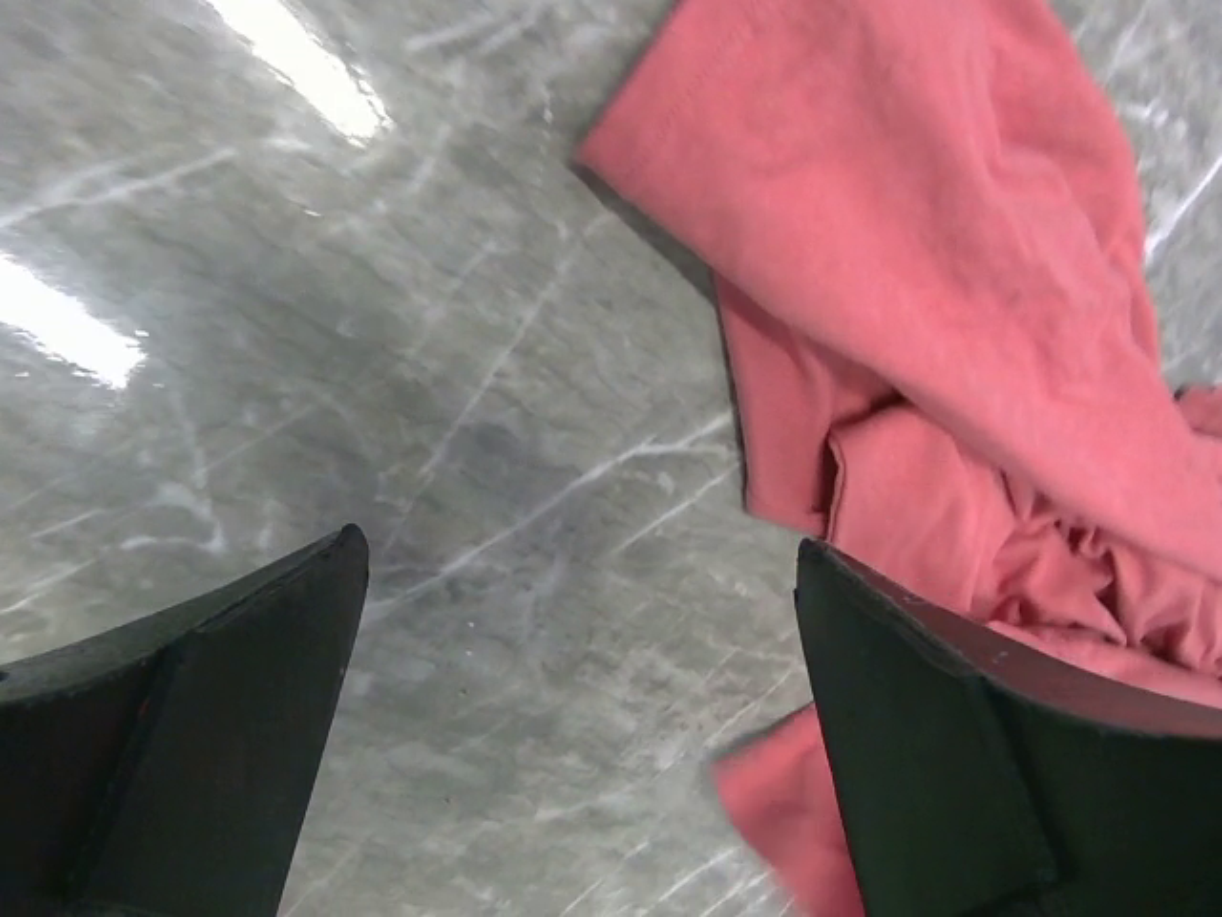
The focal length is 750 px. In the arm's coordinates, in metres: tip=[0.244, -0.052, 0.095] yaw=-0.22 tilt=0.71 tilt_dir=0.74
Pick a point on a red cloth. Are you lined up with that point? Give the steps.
Red cloth: pixel (898, 176)
Spot straight below the gripper: (462, 440)
Error right in the image ≈ 0.126 m
Error up in the image ≈ 0.076 m
Image right, in the arm's axes = (cos(yaw), sin(yaw)) = (cos(-0.22), sin(-0.22)) = (0.976, -0.218)
Image up, in the arm's axes = (-sin(yaw), cos(yaw)) = (0.218, 0.976)
Move = error right * image right + error up * image up = 0.126 * (0.976, -0.218) + 0.076 * (0.218, 0.976) = (0.140, 0.047) m
Target = tip + move = (0.244, -0.052) + (0.140, 0.047) = (0.384, -0.005) m
Distance to move = sqrt(0.140^2 + 0.047^2) = 0.148 m
Lined up (within 0.02 m)? 0.148 >= 0.02, so no
